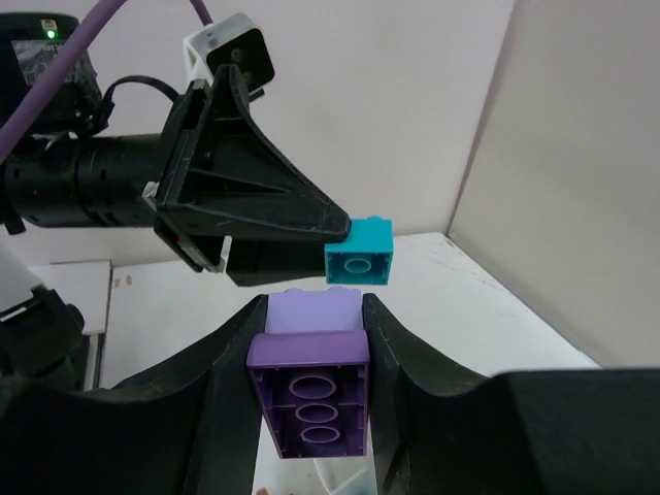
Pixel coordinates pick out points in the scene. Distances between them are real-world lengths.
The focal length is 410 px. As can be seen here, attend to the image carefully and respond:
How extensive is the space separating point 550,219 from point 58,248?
2.804ft

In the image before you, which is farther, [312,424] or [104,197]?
[104,197]

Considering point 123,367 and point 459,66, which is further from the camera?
point 459,66

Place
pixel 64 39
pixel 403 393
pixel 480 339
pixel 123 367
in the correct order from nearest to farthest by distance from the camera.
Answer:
pixel 403 393 < pixel 64 39 < pixel 123 367 < pixel 480 339

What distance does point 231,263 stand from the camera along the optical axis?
0.23 meters

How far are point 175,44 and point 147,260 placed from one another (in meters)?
0.38

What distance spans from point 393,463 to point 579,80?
2.457 feet

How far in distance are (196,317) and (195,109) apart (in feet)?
1.53

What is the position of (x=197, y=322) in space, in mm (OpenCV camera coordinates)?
(-206, 110, 623)

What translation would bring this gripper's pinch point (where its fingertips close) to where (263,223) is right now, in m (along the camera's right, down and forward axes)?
(-0.026, -0.032, 0.036)

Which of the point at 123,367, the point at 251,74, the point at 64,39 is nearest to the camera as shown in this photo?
the point at 64,39

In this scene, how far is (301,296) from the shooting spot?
135 mm

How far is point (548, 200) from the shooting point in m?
0.71

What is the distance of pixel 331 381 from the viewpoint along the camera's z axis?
0.371ft

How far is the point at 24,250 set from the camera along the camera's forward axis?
0.68m

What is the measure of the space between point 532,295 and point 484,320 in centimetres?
13.7

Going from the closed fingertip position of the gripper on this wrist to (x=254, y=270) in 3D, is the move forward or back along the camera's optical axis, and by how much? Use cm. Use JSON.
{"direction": "forward", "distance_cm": 7.7}

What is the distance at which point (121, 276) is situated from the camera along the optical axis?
70.1 centimetres

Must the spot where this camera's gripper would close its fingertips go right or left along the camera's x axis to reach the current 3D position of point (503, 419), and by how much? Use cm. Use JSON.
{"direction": "right", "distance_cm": 2.0}

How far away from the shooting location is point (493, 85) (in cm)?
81.5

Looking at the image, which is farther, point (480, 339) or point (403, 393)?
point (480, 339)

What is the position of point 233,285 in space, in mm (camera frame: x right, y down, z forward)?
(-172, 61, 713)

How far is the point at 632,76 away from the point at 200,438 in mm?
724

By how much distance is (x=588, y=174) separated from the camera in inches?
25.24

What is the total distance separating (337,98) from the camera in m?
0.72

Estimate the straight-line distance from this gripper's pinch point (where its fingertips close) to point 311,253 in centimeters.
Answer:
7.4

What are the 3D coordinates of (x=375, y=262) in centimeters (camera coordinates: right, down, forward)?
(2.0, 0.6, 19.1)
